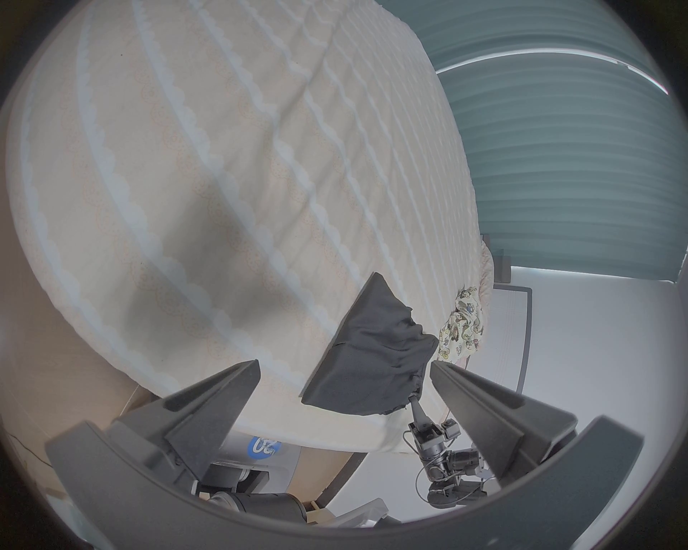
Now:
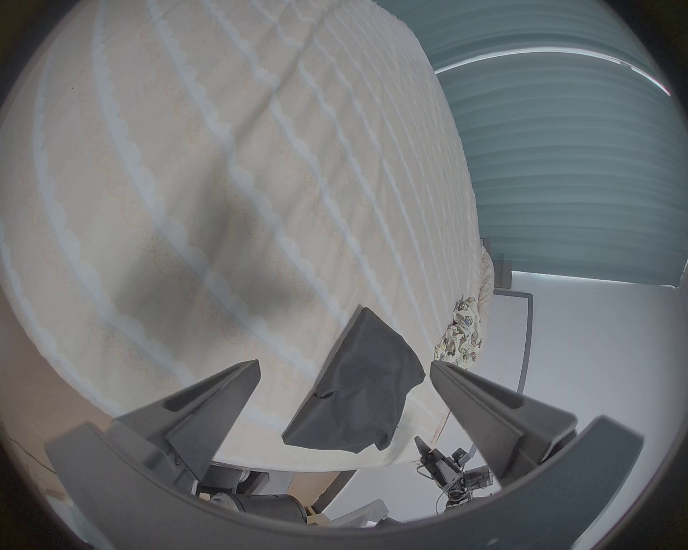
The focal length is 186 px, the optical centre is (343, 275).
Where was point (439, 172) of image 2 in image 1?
[441, 165]
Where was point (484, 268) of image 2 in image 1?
[484, 262]
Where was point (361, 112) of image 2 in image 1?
[374, 107]
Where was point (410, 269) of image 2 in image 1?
[417, 250]
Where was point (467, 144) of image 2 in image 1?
[467, 141]
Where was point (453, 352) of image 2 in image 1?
[456, 338]
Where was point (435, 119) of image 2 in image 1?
[437, 116]
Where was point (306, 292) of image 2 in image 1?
[333, 255]
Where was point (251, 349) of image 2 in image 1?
[285, 302]
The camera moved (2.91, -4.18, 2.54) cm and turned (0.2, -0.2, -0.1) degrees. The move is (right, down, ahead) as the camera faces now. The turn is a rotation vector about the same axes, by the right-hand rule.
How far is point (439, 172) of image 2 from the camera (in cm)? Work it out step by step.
Same point in image 1: (441, 165)
Lens distortion: too large to triangulate
Depth ≈ 48.5 cm
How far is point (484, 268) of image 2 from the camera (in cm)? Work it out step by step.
Same point in image 1: (484, 262)
Lens distortion: too large to triangulate
Depth ≈ 114.9 cm
